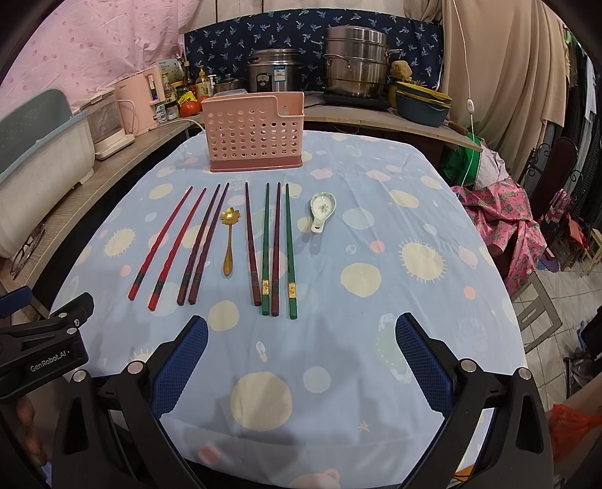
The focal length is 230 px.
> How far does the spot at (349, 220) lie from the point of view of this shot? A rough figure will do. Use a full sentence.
The spot at (349, 220) lies at roughly 324 millimeters from the camera.
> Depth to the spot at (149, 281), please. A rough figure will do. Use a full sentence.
Seen from the camera, the spot at (149, 281) lies at a depth of 245 millimeters.
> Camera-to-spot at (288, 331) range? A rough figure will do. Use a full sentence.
The spot at (288, 331) lies at roughly 213 millimeters from the camera.
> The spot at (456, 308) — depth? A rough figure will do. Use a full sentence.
The photo places the spot at (456, 308) at a depth of 225 millimeters.
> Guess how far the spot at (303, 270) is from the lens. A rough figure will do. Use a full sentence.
The range from the camera to the spot at (303, 270) is 264 millimeters.
